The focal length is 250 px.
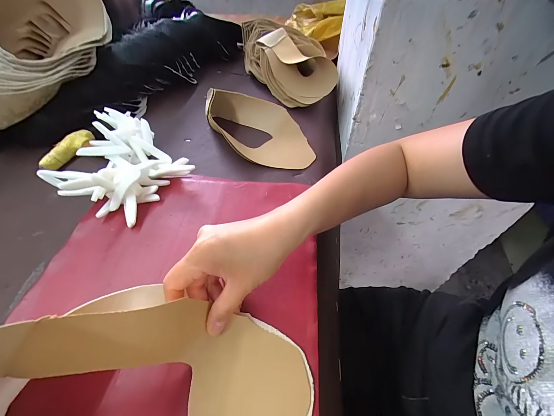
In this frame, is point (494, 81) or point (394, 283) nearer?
point (494, 81)

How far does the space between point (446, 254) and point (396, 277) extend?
18.0 cm

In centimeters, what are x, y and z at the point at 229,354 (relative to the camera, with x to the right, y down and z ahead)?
(-4.3, 13.1, 22.7)

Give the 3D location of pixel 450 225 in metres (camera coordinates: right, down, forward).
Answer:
(0.427, 0.043, 0.622)

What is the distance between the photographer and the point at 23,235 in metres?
0.35

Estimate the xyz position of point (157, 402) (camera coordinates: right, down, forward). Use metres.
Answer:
(-0.099, 0.161, 0.210)

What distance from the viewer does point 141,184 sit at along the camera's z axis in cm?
34.7

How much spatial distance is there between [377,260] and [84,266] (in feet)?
2.37

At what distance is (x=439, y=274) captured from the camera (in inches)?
31.23

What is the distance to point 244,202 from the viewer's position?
355mm

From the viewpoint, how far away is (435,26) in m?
0.35

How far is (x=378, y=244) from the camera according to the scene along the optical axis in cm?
71.5

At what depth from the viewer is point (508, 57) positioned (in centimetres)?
36.3

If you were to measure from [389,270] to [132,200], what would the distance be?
2.456ft

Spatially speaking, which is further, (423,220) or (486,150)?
(423,220)

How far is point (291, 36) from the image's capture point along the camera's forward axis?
1.997 feet

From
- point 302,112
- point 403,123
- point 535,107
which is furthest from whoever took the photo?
point 302,112

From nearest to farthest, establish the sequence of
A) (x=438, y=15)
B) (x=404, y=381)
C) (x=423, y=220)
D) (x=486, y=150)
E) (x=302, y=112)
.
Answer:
(x=486, y=150)
(x=438, y=15)
(x=404, y=381)
(x=302, y=112)
(x=423, y=220)

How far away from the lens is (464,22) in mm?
340

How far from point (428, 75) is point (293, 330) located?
416 millimetres

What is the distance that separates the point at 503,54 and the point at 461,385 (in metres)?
0.44

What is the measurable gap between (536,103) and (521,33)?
225 mm

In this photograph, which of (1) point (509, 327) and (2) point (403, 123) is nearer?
(1) point (509, 327)
